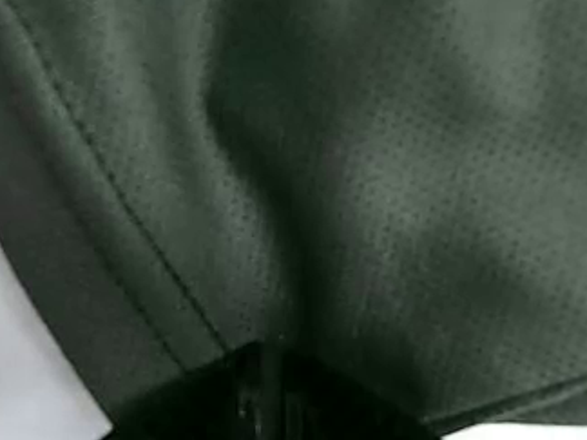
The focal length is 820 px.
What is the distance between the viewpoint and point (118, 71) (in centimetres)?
12.7

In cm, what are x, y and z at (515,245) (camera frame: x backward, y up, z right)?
(-12.4, -0.4, 3.4)

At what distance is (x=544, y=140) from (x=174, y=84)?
2.25 inches

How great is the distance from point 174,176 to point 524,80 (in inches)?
2.20

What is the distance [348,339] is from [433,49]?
0.049m

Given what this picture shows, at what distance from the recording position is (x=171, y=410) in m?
0.113

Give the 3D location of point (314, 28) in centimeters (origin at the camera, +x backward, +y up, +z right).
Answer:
(-12.5, 2.9, 0.3)

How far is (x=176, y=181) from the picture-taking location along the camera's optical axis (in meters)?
0.132

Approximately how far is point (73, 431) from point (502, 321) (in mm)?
77

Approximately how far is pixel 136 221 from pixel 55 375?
0.109 ft

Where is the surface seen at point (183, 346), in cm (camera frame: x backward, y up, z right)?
(-13.9, -2.2, -1.9)

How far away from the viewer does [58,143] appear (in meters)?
0.129

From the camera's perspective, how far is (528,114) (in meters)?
0.122

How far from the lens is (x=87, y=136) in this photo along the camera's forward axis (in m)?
0.128

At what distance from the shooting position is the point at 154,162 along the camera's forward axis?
13.0 cm

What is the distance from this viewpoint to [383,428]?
0.108m

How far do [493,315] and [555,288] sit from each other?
0.035 ft

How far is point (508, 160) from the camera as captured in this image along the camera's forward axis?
121mm
